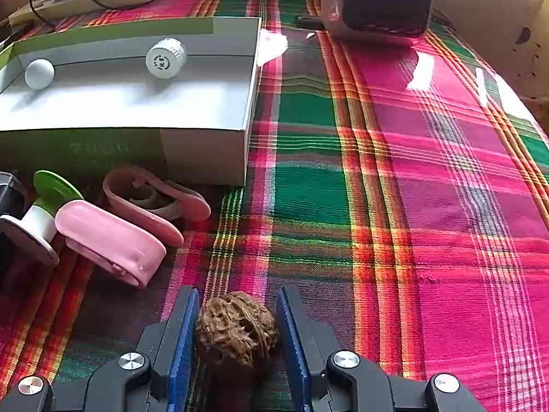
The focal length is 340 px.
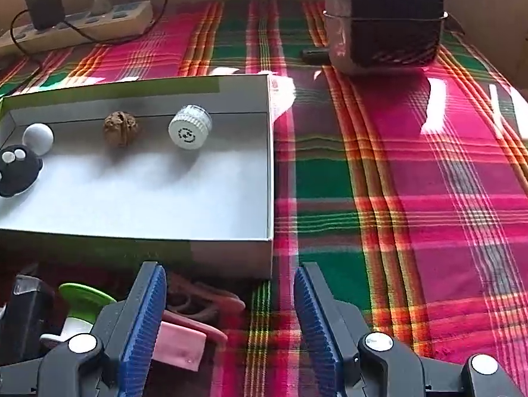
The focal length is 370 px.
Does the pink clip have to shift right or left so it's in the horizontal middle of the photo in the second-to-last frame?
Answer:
right
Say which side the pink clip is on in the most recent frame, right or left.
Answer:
left
